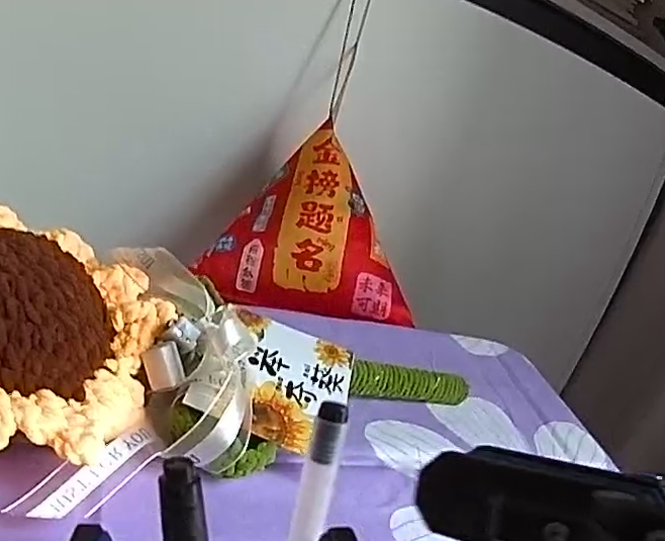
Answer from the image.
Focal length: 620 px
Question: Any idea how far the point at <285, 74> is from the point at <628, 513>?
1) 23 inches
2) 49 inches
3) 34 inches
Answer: 1) 23 inches

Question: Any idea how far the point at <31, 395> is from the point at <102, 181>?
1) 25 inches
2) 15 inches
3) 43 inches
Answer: 2) 15 inches

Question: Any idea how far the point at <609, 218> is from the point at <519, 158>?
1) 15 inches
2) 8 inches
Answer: 2) 8 inches

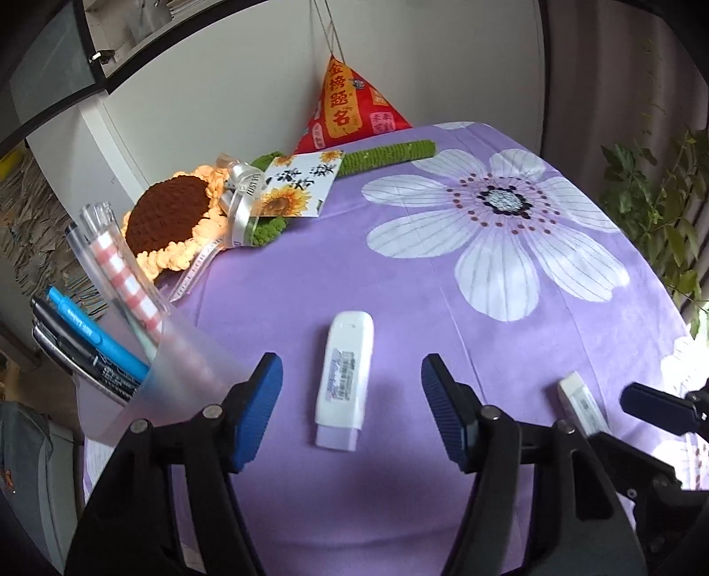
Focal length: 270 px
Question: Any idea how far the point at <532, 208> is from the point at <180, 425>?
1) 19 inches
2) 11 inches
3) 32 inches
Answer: 2) 11 inches

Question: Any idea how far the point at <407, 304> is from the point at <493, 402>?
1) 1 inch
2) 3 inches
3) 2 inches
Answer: 2) 3 inches

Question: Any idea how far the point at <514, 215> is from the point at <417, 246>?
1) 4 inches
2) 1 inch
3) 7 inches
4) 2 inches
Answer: 1) 4 inches

